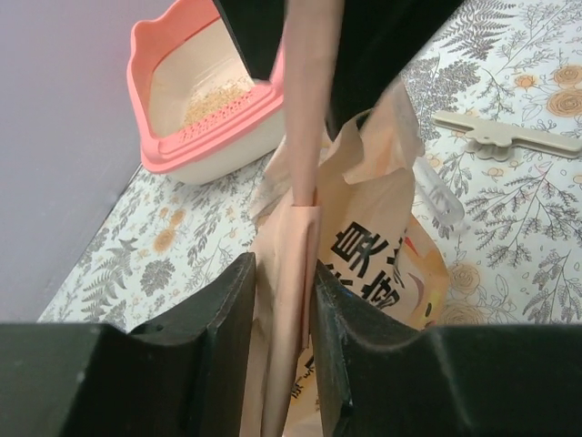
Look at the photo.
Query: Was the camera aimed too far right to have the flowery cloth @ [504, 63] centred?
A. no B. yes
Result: A
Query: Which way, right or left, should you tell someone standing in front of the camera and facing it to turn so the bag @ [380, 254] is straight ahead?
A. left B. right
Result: A
